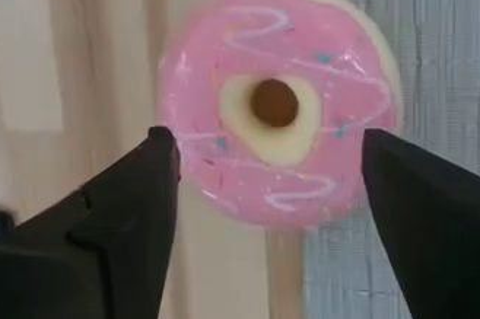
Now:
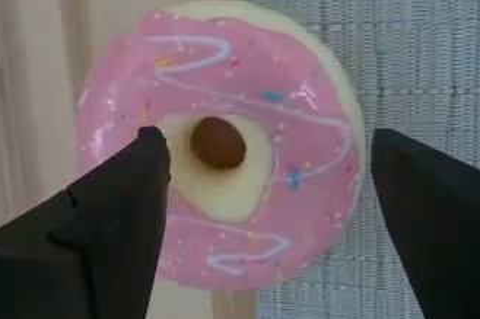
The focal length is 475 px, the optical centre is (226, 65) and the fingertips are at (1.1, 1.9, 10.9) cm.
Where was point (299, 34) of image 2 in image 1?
[346, 6]
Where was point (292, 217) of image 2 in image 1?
[338, 162]
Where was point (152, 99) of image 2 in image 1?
[221, 62]
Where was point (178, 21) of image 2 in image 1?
out of view
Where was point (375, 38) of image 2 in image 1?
[415, 14]
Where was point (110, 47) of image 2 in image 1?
[185, 19]
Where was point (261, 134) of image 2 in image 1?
[313, 92]
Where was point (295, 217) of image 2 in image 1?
[340, 162]
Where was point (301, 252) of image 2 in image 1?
[345, 193]
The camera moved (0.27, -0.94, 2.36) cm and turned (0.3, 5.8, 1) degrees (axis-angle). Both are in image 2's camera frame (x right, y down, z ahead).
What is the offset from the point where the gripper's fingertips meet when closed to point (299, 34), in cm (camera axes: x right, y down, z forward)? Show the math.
Match in image 1: (346, 6)
Lens distortion: small
Corrected for the turn = (346, 6) rotated by (-0.3, -5.8, -1) degrees = (295, 8)
Disparity in y = 8 - 34 = -26 px
Pixels from centre = 8 - 65 = -57 px
Depth = (focal length * move down - pixels from centre * move ahead) / disparity = (475 * (-0.94) - (-57) * 2.36) / (-26) = (-446.5 - (-134.52)) / (-26) = -311.98 / (-26) = 12.0 cm
Right of the camera = (x - centre x) * depth / focal length = (299 - 226) * 12.0 / 475 = 1.8 cm
Down from the camera = (y - centre y) * depth / focal length = (34 - 65) * 12.0 / 475 = -0.8 cm
Offset = (right, down, depth) - fingertips = (1.8, -0.8, 12.0) - (1.1, 1.9, 10.9) = (0.7, -2.7, 1.1) cm
Between the fingers? no
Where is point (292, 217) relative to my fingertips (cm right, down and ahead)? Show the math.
Match in image 1: (338, 162)
Lens distortion: small
Corrected for the turn = (338, 162) rotated by (-0.3, -5.8, -1) degrees = (290, 161)
Disparity in y = 161 - 217 = -56 px
Pixels from centre = 161 - 65 = 96 px
Depth = (focal length * move down - pixels from centre * move ahead) / disparity = (475 * (-0.94) - 96 * 2.36) / (-56) = (-446.5 - 226.56) / (-56) = -673.06 / (-56) = 12.0 cm
Right of the camera = (x - centre x) * depth / focal length = (292 - 226) * 12.0 / 475 = 1.7 cm
Down from the camera = (y - centre y) * depth / focal length = (217 - 65) * 12.0 / 475 = 3.8 cm
Offset = (right, down, depth) - fingertips = (1.7, 3.8, 12.0) - (1.1, 1.9, 10.9) = (0.6, 1.9, 1.1) cm
Between the fingers? no
